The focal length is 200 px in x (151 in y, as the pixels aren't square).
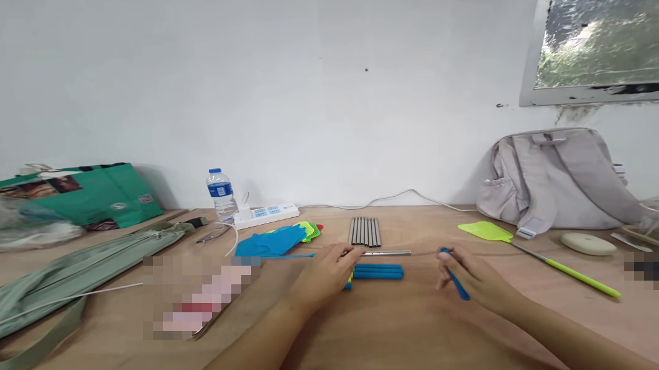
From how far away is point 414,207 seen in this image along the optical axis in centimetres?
69.2

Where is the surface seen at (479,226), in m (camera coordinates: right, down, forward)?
(0.419, 0.154, 0.526)

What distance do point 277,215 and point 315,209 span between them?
5.43 inches

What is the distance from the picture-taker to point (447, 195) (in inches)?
26.60

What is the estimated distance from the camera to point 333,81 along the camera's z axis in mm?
580

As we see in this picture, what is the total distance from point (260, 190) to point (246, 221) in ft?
0.61

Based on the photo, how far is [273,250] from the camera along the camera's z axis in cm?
49.2

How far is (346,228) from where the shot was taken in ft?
1.92

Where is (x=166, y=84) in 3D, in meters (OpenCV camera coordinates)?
(-0.497, -0.413, 0.635)

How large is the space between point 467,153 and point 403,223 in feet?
1.24

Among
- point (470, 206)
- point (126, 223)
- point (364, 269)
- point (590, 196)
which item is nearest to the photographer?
point (364, 269)

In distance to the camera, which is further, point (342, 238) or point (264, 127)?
point (264, 127)

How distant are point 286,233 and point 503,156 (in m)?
0.71

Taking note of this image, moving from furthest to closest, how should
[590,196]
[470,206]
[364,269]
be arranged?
[470,206] > [590,196] > [364,269]

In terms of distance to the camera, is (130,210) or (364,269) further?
(130,210)

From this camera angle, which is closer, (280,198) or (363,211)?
(363,211)

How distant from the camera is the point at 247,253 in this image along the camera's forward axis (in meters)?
0.51

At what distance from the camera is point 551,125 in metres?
0.55

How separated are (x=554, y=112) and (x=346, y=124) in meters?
0.66

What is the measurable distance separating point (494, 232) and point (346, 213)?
42.1cm

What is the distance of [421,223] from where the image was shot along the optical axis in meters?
0.58

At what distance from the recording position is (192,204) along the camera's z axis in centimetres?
89.3

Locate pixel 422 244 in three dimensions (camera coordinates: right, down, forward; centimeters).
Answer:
(22.6, 18.8, 47.4)
